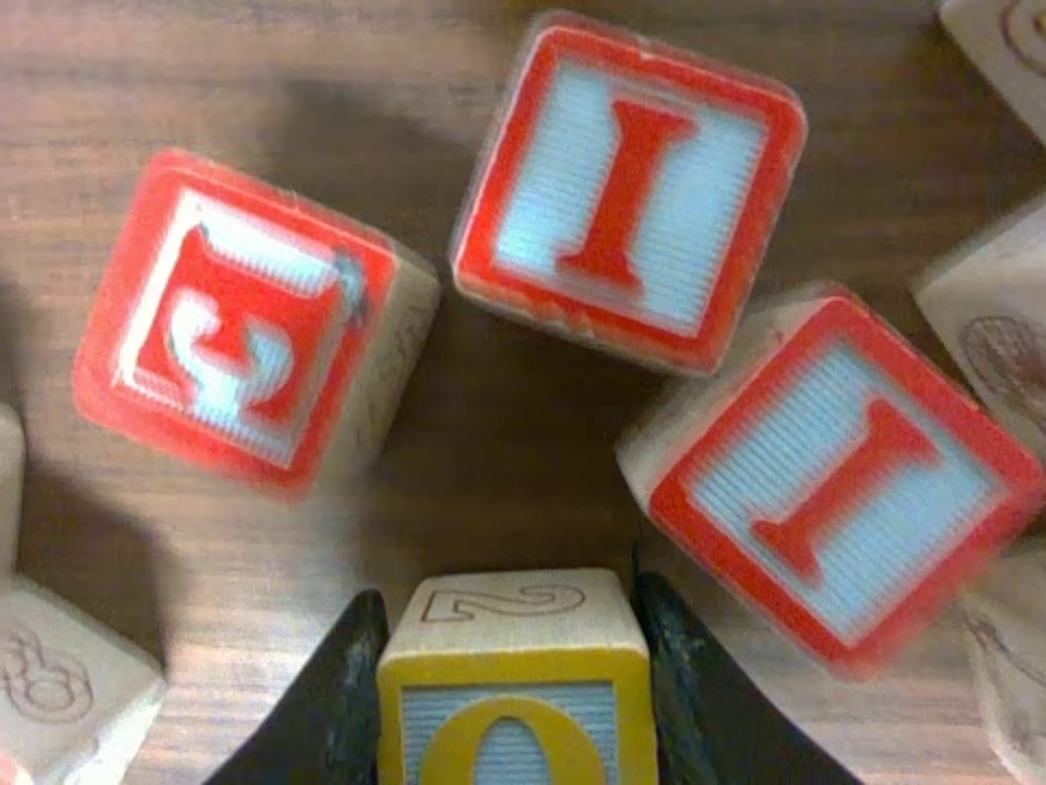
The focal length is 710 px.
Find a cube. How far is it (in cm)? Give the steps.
Position in the image: (820, 467)
Endpoints: (719, 377), (953, 589)
Apparent size = sqrt((953 - 719)^2 + (589 - 377)^2) = 316 px
Physical size ≈ 3.1 cm
Distance = focal length * physical size / apparent size = 710 * 3.1 / 316 = 7.0 cm
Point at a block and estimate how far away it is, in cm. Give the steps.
Position in the image: (641, 153)
Endpoints: (573, 339), (680, 50)
Apparent size = sqrt((680 - 573)^2 + (339 - 50)^2) = 308 px
Physical size ≈ 3.1 cm
Distance = focal length * physical size / apparent size = 710 * 3.1 / 308 = 7.1 cm
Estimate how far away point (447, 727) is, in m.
0.073
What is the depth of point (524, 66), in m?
0.073
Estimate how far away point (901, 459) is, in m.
0.070
